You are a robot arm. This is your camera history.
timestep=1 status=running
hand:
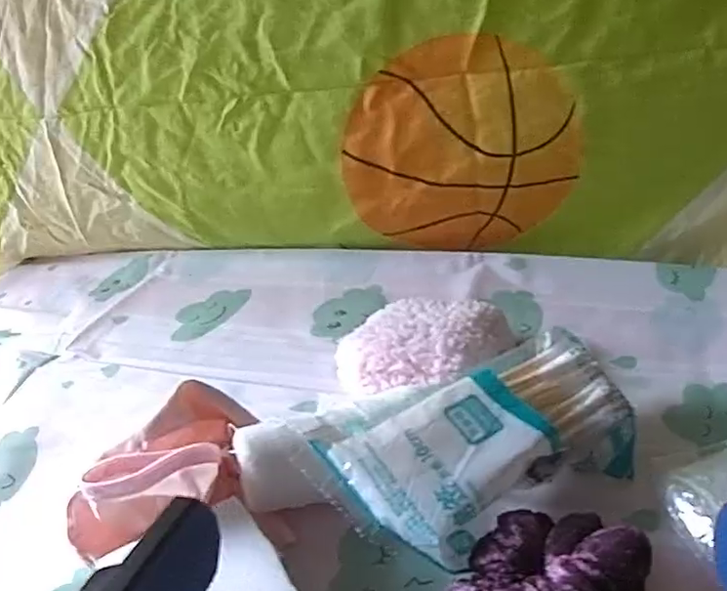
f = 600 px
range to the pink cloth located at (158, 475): 0.19 m
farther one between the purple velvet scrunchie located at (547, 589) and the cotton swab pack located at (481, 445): the cotton swab pack
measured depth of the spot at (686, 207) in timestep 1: 0.34 m
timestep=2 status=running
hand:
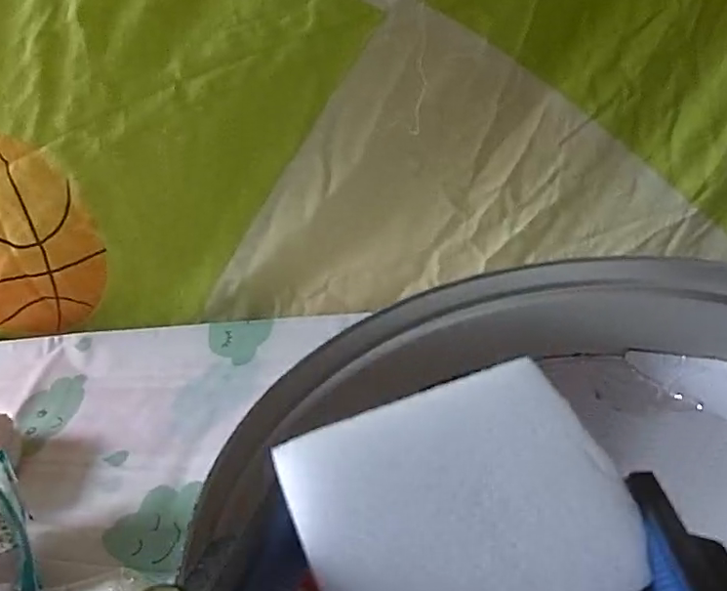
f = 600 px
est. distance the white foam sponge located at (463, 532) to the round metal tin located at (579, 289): 0.18 m
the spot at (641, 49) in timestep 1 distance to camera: 0.28 m
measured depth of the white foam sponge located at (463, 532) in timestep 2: 0.09 m
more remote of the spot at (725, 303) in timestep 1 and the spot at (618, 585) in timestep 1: the spot at (725, 303) in timestep 1
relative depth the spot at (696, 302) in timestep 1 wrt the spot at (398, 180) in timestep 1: -0.05 m
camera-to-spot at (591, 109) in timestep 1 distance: 0.31 m
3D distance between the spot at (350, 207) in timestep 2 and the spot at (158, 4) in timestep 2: 0.15 m
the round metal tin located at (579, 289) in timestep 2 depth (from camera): 0.24 m
